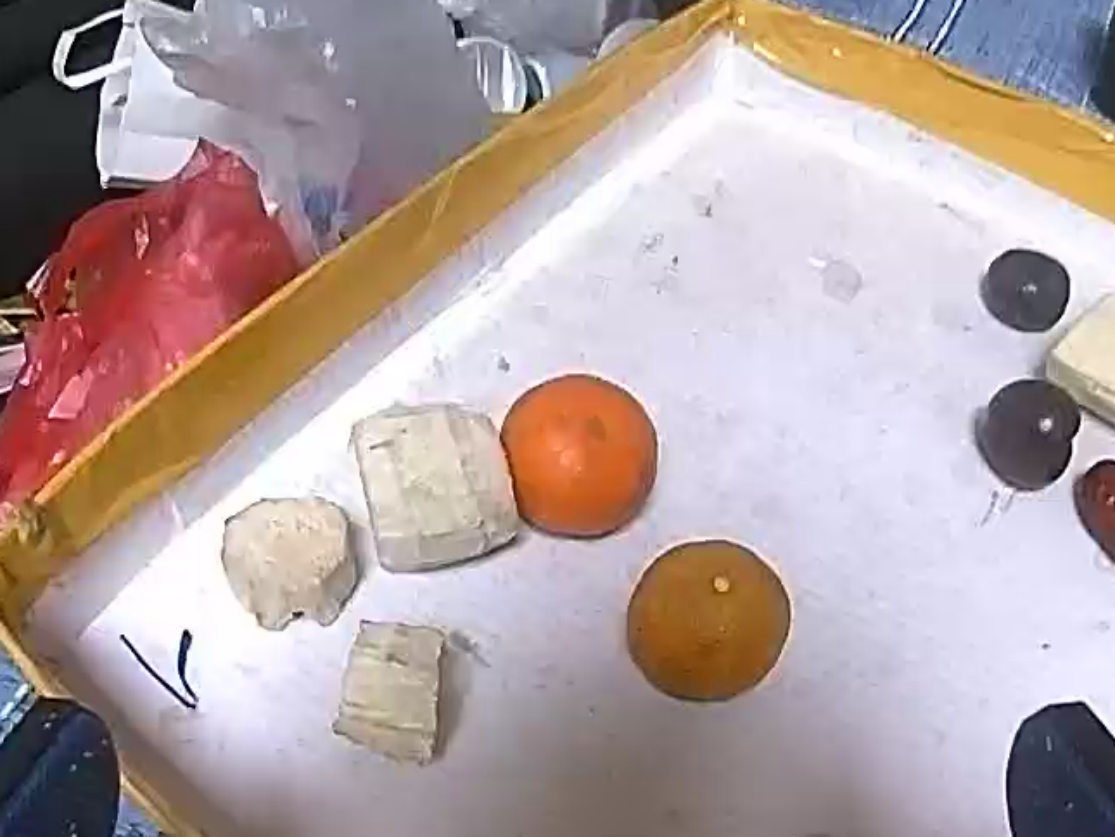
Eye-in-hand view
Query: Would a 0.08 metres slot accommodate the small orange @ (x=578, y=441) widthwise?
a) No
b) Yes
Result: b
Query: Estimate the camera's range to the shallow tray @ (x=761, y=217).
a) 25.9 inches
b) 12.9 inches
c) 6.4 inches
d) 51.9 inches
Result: b
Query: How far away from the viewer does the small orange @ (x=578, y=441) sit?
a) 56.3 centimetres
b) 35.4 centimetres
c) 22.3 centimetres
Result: c
